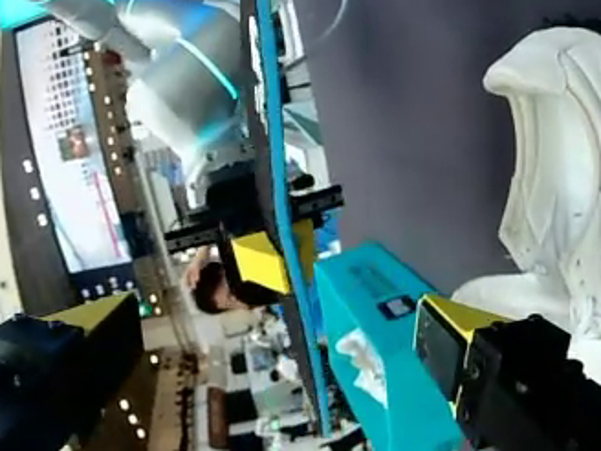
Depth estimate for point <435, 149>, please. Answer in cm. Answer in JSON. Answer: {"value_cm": 48.3}
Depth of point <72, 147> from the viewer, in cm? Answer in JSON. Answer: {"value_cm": 559.2}
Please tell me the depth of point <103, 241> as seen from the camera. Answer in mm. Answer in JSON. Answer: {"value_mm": 6337}
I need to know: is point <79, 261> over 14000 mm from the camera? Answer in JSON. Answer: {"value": false}
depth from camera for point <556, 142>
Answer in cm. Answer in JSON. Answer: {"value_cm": 20.0}
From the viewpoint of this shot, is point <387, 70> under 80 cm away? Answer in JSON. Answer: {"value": true}
